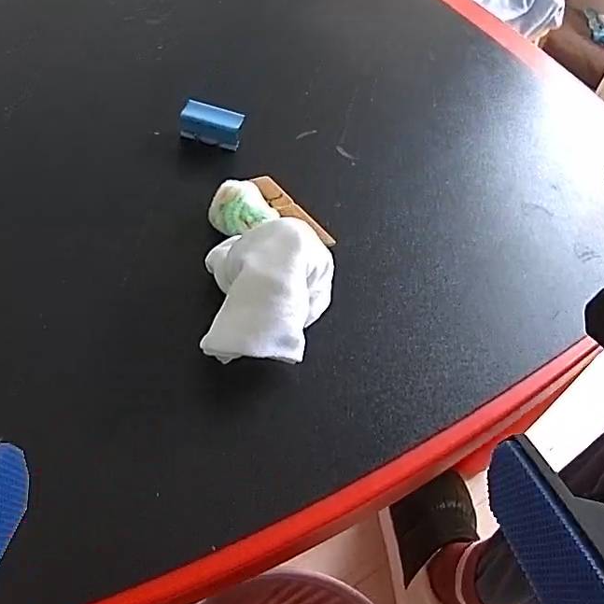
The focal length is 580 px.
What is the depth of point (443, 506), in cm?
60.5
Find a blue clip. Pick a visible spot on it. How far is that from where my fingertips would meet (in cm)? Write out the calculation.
Where the fingertips would meet: pixel (256, 438), depth ≈ 13.1 cm
Blue clip: pixel (202, 121), depth ≈ 28.7 cm
Ahead = object depth - fingertip depth = 28.7 - 13.1 = 15.6 cm
Right of the fingertips ≈ -2.9 cm
Down from the fingertips ≈ -12.1 cm
Distance = √(ahead² + right² + down²) = √(15.6² + (-2.9)² + (-12.1)²) = 20.0 cm
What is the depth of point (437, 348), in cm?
24.4
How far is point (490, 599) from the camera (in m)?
0.434
